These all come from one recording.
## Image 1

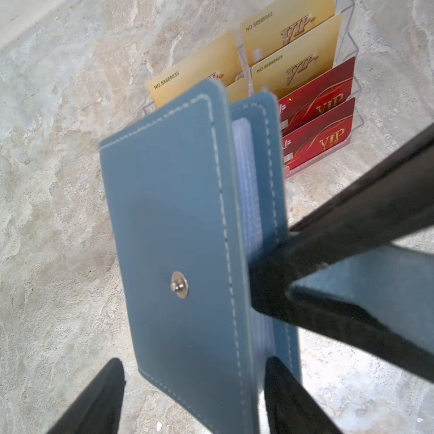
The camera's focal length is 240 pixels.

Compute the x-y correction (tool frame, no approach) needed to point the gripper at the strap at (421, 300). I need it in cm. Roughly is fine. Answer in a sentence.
You'd go 5 centimetres to the right and 5 centimetres up.
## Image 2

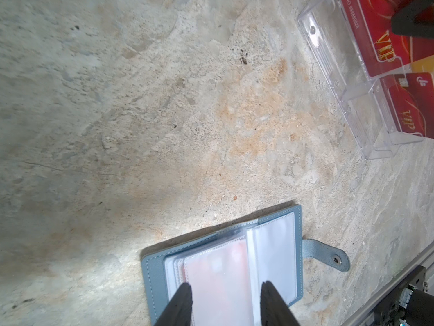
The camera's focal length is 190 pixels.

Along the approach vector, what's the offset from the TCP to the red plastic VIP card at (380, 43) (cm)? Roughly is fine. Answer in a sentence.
That'd be 17 centimetres.
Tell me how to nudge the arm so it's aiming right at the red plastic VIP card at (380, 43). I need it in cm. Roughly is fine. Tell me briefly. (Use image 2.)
About 16 centimetres to the right and 12 centimetres up.
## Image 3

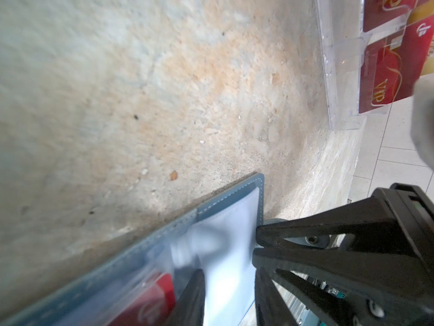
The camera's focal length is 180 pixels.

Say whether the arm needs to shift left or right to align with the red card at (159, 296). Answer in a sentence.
For the red card at (159, 296), it's left.
